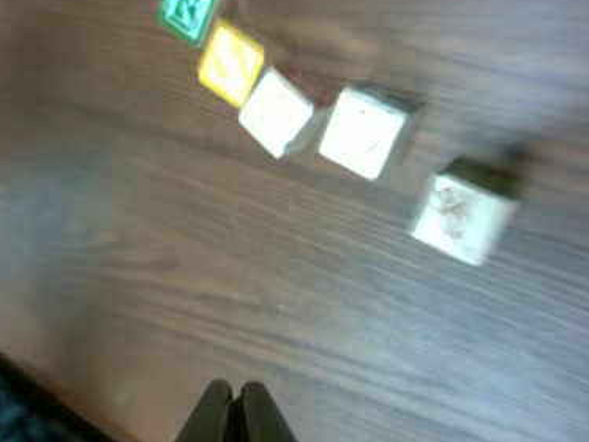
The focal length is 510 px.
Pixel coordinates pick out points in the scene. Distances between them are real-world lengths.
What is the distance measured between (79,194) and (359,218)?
22.8cm

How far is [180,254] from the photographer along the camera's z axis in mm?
346

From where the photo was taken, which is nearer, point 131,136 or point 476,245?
point 476,245

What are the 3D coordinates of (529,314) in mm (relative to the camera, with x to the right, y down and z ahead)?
(106, 43, 247)

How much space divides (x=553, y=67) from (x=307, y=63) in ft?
0.356

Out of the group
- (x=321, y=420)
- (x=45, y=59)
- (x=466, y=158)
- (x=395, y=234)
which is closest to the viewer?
(x=466, y=158)

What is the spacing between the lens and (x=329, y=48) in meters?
0.254

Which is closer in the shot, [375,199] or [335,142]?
[335,142]

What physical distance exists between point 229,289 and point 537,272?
0.582 feet

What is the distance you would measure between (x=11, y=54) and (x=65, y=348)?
0.261 m

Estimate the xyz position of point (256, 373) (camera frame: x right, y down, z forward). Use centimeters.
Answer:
(-2.6, 10.2, 34.2)

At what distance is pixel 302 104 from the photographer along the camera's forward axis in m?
0.237

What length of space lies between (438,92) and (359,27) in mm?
48

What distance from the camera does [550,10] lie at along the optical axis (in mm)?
209

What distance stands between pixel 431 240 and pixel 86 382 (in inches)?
14.38

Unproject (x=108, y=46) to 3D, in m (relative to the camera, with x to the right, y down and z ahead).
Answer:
(-0.122, -0.114, 0.323)

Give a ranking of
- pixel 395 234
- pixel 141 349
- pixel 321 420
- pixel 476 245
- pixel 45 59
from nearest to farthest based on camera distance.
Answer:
1. pixel 476 245
2. pixel 395 234
3. pixel 321 420
4. pixel 45 59
5. pixel 141 349

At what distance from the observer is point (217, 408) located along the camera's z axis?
79 mm

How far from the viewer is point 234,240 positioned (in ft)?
1.046

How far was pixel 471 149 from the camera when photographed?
0.238m

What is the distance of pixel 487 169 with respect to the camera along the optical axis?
237 mm

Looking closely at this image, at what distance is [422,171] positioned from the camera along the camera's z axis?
0.823 feet

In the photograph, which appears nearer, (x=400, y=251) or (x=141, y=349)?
(x=400, y=251)
